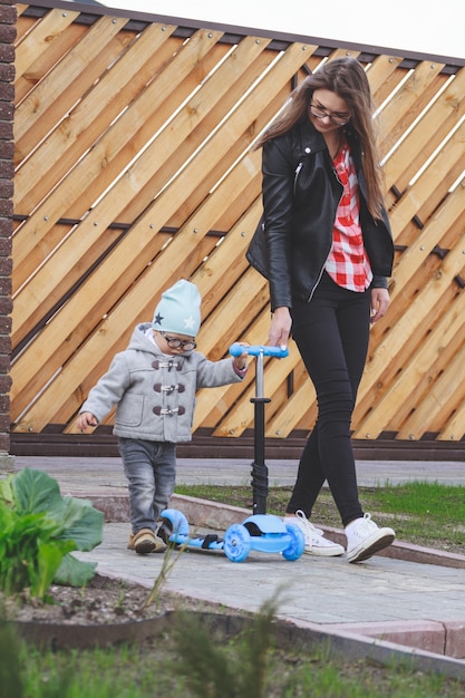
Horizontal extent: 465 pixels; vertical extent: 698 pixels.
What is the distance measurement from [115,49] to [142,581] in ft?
34.9

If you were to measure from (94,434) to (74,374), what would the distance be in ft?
2.24

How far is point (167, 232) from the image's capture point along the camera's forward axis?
56.5 feet

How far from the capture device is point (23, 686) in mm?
3253

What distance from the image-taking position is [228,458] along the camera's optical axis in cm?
1764

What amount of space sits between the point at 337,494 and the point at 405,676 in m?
3.95

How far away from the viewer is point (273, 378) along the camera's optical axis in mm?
18032

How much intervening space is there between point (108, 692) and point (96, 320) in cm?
1281

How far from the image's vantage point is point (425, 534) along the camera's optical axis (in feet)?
33.1

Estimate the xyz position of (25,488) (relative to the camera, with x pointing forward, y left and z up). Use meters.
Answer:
(5.98, 0.55, -0.37)

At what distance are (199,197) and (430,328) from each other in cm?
287

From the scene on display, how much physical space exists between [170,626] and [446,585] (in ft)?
9.48

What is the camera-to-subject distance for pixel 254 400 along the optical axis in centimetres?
875

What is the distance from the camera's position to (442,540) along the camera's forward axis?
392 inches

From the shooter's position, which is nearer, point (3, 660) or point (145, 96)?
point (3, 660)

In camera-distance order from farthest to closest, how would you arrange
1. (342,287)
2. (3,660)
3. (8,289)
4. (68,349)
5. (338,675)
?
(68,349), (8,289), (342,287), (338,675), (3,660)

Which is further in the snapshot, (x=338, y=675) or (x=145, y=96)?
(x=145, y=96)

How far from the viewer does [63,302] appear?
16.6 m

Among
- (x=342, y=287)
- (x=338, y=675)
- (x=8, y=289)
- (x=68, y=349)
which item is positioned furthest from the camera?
(x=68, y=349)

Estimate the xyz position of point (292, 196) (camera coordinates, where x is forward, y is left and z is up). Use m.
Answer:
(9.23, -0.25, 0.62)

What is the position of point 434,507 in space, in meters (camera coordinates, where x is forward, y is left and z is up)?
(11.99, -1.08, -0.85)

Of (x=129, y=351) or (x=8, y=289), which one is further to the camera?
(x=8, y=289)

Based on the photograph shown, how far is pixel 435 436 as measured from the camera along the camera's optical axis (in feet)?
64.0
